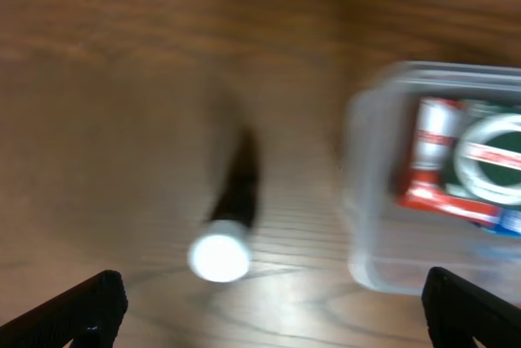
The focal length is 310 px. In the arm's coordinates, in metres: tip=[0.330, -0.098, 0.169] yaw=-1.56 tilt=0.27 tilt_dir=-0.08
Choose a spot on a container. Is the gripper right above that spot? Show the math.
Container: at (409, 241)
Going straight down, the gripper lands at: (259, 174)
Gap right in the image ≈ 0.136 m
Gap up in the image ≈ -0.060 m
Image right, in the arm's axes = (cos(yaw), sin(yaw)) = (cos(-1.56), sin(-1.56)) = (0.011, -1.000)
Image up, in the arm's axes = (-sin(yaw), cos(yaw)) = (1.000, 0.011)
Move = gap right × image right + gap up × image up = 0.136 × (0.011, -1.000) + (-0.060) × (1.000, 0.011) = (-0.059, -0.137) m
Goal = tip + move = (0.330, -0.098) + (-0.059, -0.137) = (0.271, -0.235) m
Distance to move = √((-0.059)² + (-0.137)²) = 0.149 m
Lined up (within 0.02 m)? 0.149 ≥ 0.02, so no
